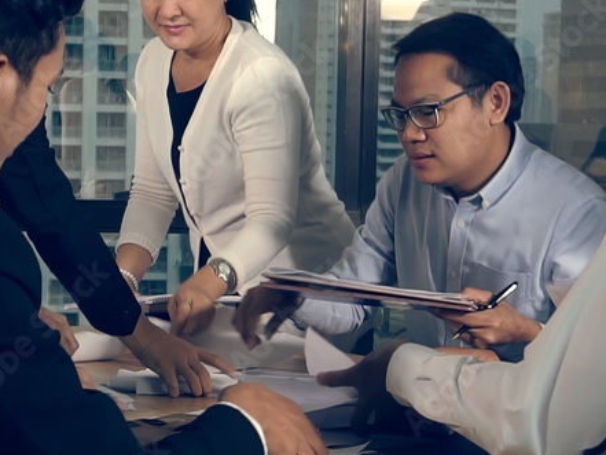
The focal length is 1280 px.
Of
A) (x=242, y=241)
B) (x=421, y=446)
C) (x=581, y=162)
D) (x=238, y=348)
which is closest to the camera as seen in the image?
(x=421, y=446)

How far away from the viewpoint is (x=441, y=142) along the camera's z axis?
2.26m

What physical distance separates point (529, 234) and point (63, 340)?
2.73 feet

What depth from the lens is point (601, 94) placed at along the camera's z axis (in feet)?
16.0

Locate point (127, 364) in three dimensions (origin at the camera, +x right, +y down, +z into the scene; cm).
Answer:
(-30, 24, 220)

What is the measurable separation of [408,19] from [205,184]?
1837 mm

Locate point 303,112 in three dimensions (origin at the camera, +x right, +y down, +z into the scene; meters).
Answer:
(0.00, -0.26, 2.93)

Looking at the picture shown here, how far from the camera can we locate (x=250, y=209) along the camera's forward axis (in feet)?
9.22

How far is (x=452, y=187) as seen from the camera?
91.8 inches

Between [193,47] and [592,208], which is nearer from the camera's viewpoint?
[592,208]

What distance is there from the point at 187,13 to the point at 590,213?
1.04m

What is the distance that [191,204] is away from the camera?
3.01 m

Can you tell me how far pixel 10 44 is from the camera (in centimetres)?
114

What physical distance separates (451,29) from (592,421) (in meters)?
1.13

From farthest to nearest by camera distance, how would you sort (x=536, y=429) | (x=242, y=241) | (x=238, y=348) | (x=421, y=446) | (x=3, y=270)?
1. (x=242, y=241)
2. (x=238, y=348)
3. (x=421, y=446)
4. (x=536, y=429)
5. (x=3, y=270)

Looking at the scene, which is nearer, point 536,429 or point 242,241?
point 536,429

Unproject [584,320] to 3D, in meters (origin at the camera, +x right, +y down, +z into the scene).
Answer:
(0.28, 0.09, 1.31)

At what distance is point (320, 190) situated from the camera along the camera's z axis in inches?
119

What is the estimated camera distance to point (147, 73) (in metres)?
3.11

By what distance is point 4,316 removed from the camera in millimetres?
981

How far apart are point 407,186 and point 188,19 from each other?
668 mm

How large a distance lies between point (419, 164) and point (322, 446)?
3.35ft
